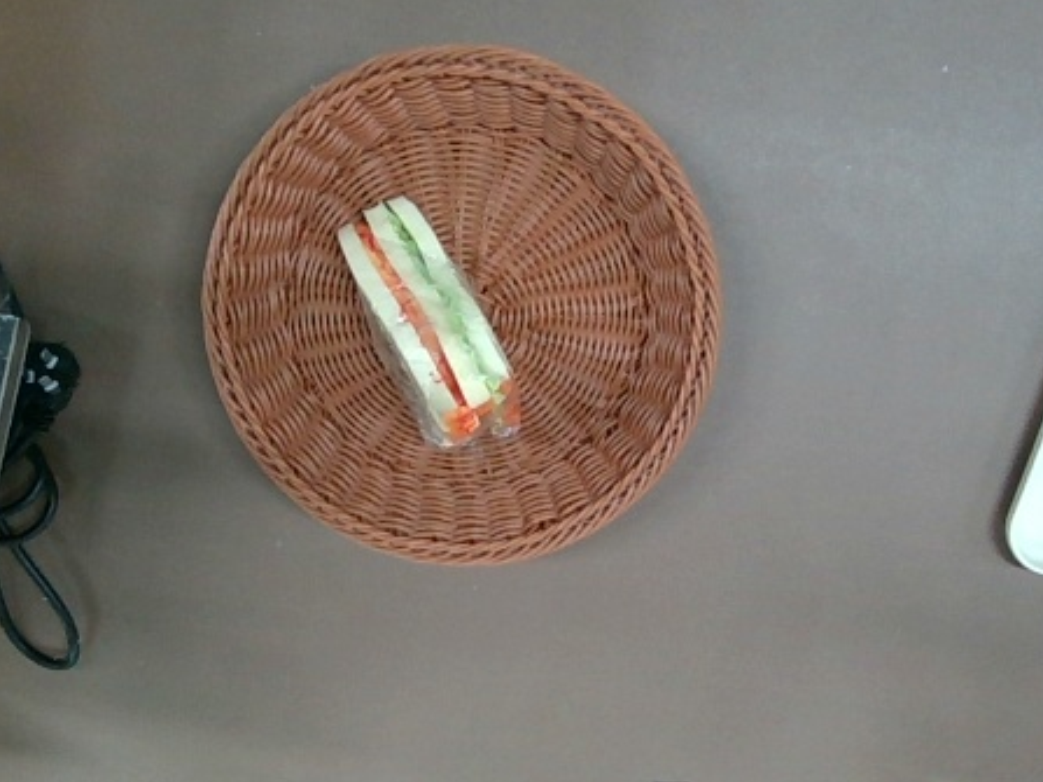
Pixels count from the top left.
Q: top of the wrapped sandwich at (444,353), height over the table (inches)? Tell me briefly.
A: Its top is 4.9 inches up.
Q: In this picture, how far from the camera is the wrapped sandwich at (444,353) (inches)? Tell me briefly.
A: The depth is 18.2 inches.
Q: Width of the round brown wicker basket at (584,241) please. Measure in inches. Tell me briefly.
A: Just about 11.5 inches.
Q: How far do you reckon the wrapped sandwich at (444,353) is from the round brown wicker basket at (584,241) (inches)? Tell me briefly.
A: Roughly 5.3 inches.
